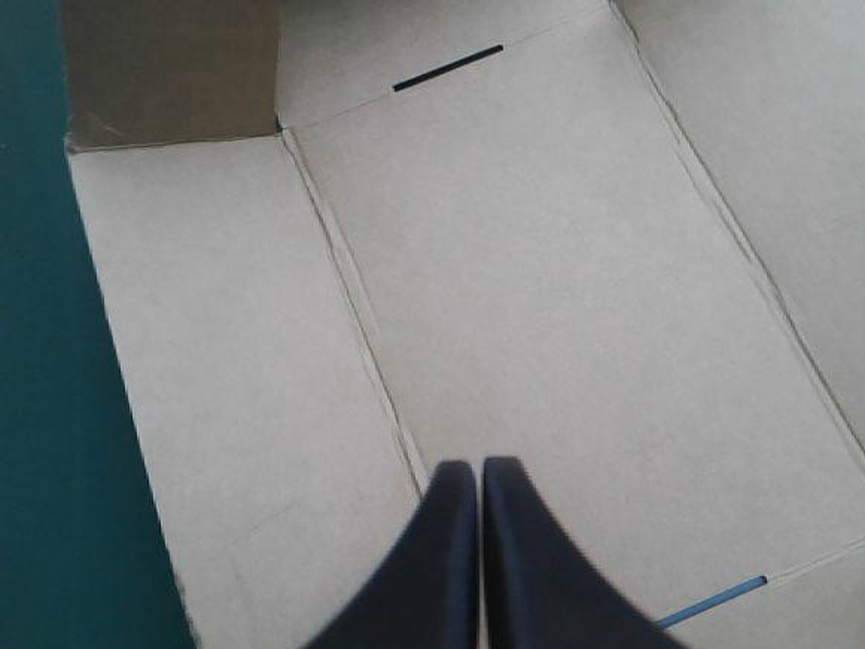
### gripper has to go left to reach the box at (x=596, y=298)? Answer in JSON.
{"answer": false}

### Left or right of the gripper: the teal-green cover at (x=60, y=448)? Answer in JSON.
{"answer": "left"}

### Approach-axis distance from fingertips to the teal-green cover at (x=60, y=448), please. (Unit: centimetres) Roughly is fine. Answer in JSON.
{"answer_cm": 20}

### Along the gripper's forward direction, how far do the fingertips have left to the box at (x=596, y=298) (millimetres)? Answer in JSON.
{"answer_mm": 218}

